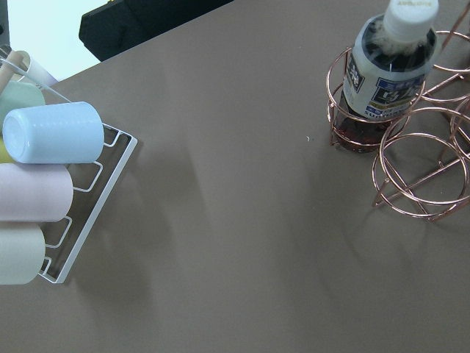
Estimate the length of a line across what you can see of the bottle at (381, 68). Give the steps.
True size ≈ 5.9 cm
Edge pixels: (351, 54), (420, 88)
Size in pixels = √((420 − 351)² + (88 − 54)²) = 77 px
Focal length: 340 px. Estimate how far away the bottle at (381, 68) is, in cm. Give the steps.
Depth = focal length × true size / size in pixels = 340 × 5.9 / 77 = 26.1 cm
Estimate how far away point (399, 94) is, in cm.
26.8
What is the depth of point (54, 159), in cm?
38.0
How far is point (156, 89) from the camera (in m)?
0.521
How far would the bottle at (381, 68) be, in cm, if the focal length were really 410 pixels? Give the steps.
Depth = focal length × true size / size in pixels = 410 × 5.9 / 77 = 31.4 cm
